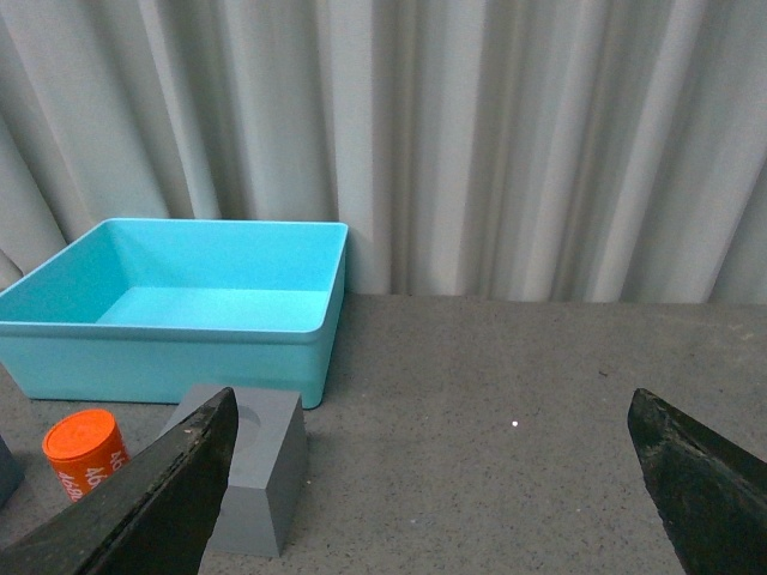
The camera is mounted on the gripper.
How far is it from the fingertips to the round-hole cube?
9.6in
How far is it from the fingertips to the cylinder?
12.5in
